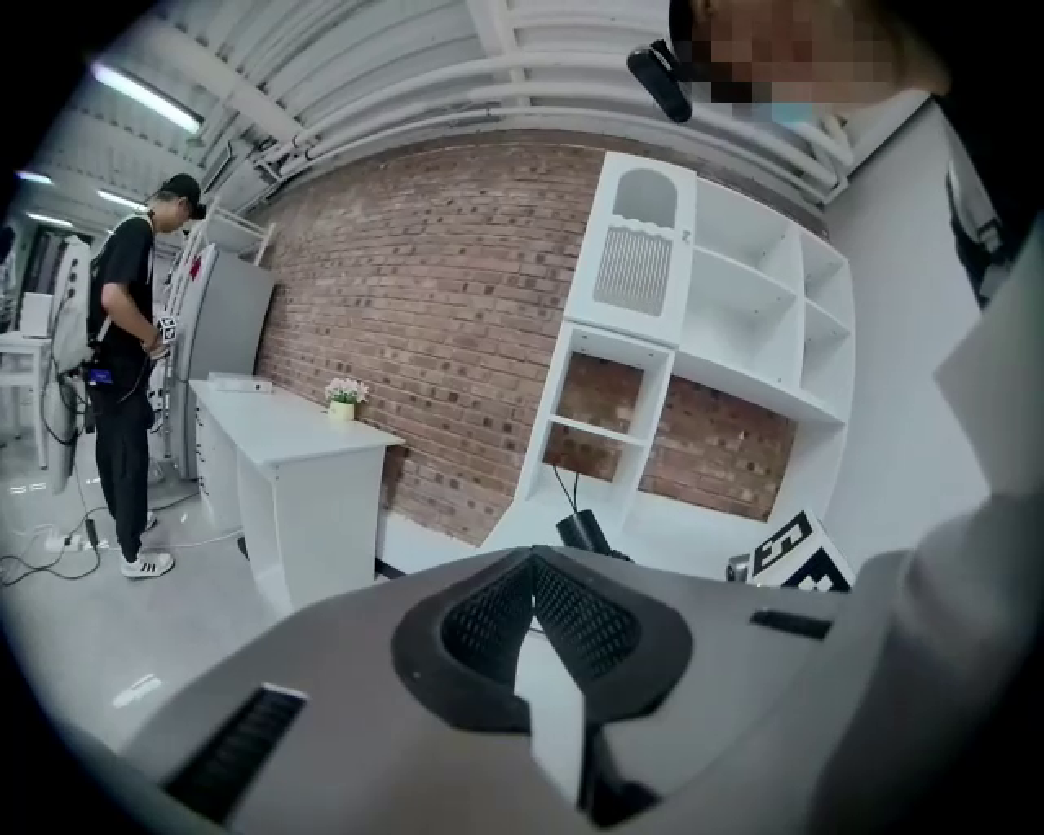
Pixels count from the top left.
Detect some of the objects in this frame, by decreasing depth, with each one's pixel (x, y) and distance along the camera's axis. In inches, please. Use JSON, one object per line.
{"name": "potted white flower", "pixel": [343, 395], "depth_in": 36.7}
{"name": "white desk", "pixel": [658, 532], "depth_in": 25.1}
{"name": "black device with antennas", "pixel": [581, 530], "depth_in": 8.7}

